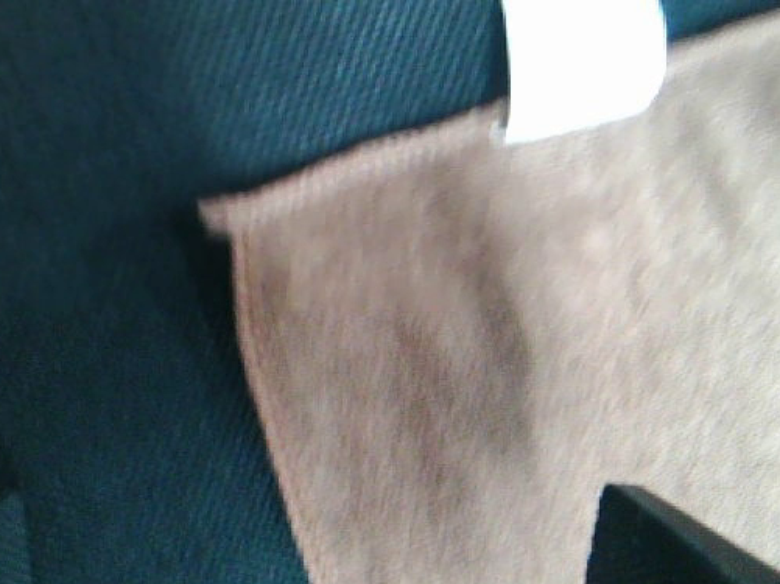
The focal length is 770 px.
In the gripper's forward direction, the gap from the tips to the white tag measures 0.051 m.
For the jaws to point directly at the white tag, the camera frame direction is up.
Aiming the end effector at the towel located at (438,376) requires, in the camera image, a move up.
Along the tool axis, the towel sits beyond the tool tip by 0.033 m.
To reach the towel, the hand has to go right.
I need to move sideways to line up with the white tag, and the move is 0.052 m right.
